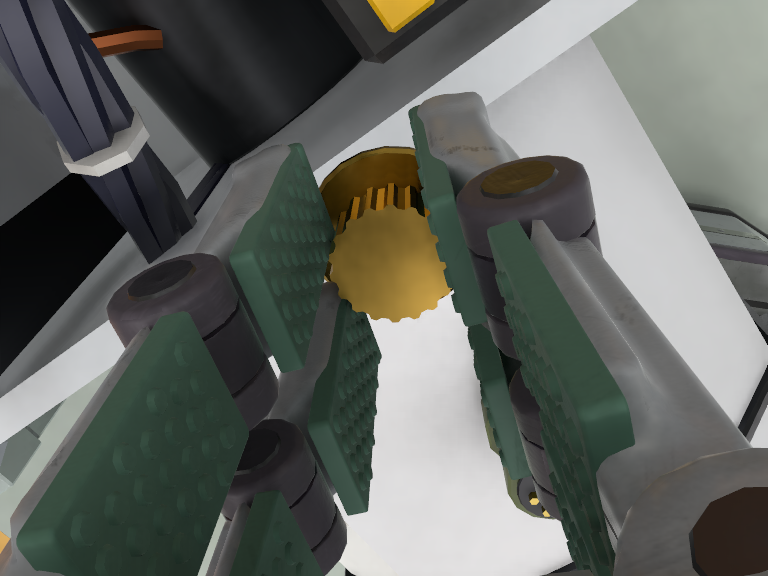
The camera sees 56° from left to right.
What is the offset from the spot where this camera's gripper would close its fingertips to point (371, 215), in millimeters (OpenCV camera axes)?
(-4, -12, 1)

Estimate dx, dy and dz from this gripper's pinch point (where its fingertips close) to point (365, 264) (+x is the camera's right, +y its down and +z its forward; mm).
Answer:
(-5, -4, 5)

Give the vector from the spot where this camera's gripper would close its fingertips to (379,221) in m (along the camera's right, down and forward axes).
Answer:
(-0.003, -0.011, 0.001)

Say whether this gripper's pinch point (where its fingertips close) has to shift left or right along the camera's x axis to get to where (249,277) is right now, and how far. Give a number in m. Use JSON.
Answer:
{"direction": "left", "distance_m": 0.020}

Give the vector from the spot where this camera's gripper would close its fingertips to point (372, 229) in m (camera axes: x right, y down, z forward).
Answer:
(-0.004, -0.010, 0.002)

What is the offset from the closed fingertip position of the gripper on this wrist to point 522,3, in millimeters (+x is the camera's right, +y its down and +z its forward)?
(35, -74, 61)

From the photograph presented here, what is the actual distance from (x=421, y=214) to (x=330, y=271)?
0.068 feet

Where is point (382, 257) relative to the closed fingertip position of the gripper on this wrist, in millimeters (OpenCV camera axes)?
(-2, -5, 5)

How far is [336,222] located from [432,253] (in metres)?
0.02

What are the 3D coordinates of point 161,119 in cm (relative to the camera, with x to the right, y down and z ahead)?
(-14.2, -10.8, 46.3)

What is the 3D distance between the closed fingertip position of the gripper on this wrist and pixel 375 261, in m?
0.007

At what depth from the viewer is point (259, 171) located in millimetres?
122

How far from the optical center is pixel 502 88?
181 millimetres

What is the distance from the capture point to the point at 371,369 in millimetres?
143

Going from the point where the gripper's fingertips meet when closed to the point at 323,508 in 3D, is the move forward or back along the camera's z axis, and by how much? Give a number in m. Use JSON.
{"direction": "back", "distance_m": 0.020}

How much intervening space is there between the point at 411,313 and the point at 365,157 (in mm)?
32

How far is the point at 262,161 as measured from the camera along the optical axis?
12.6 centimetres

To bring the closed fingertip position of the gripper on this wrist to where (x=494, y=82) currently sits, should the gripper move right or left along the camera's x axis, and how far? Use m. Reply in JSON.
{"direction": "right", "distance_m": 0.026}

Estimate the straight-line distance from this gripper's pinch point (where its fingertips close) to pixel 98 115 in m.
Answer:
0.12

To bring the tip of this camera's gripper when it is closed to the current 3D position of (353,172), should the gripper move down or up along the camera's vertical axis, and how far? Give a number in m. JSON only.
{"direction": "up", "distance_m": 0.022}
